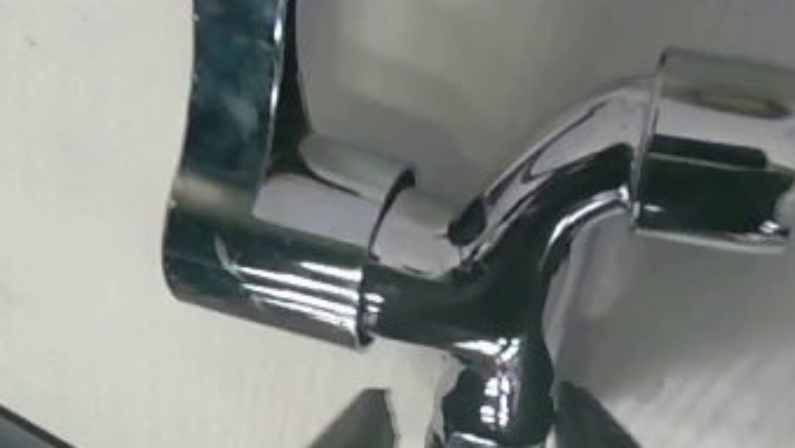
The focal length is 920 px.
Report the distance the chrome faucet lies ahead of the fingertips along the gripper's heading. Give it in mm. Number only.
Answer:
7
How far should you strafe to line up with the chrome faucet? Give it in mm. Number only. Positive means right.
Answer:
-25
